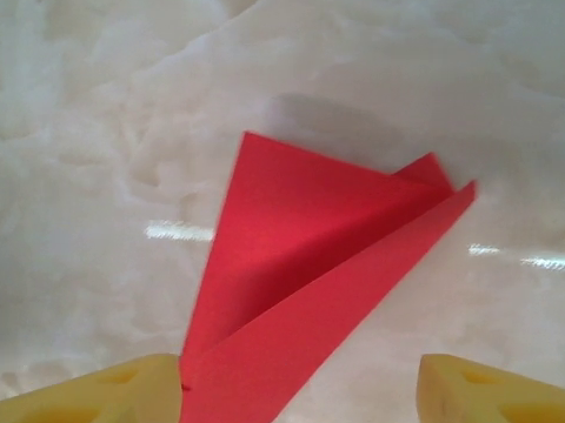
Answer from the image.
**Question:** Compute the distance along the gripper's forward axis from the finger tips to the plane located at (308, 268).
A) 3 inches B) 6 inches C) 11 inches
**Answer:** A)

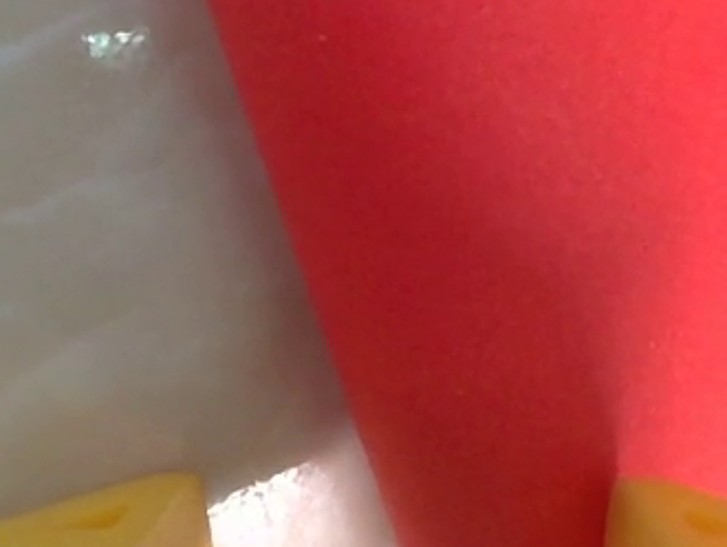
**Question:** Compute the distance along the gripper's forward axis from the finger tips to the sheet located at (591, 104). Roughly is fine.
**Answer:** 1 inch.

